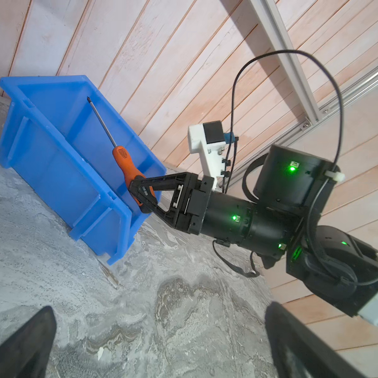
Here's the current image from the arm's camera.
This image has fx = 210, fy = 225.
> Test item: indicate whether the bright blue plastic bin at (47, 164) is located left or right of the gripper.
In this image, the bright blue plastic bin at (47, 164) sits on the gripper's left.
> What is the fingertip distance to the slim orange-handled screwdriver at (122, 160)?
Right now, the slim orange-handled screwdriver at (122, 160) is 8.6 inches from the gripper tips.
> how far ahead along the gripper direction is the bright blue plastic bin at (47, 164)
To be level with the bright blue plastic bin at (47, 164), the gripper must still advance 7.8 inches.
